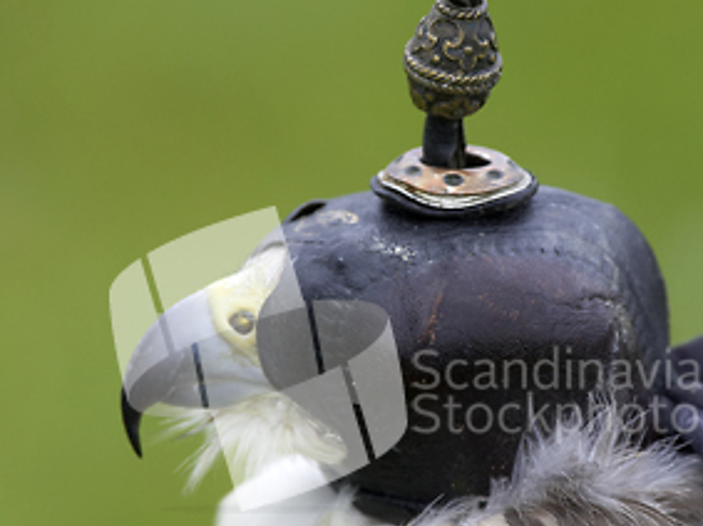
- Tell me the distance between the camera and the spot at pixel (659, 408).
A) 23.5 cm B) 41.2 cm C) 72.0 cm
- A) 23.5 cm
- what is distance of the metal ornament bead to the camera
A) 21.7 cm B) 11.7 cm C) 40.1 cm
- A) 21.7 cm
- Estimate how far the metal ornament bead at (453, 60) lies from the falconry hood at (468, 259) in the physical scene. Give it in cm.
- 2.3 cm
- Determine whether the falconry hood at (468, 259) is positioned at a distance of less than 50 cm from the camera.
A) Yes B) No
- A) Yes
